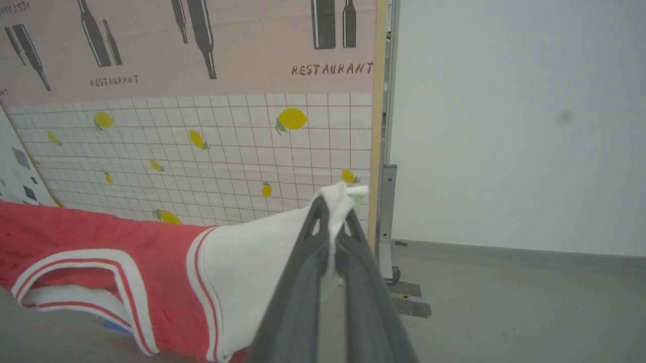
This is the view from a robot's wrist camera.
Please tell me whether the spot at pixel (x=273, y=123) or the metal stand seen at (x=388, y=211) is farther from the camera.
The farther one is the metal stand seen at (x=388, y=211).
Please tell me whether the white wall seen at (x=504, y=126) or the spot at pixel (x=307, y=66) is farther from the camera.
The farther one is the white wall seen at (x=504, y=126).
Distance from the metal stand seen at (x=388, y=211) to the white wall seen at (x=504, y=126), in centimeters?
Best guess: 38.5 cm.
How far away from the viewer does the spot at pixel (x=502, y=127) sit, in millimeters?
That's 660 mm.
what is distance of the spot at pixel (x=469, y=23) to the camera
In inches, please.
Roughly 22.6 in.
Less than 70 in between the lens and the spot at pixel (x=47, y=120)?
yes
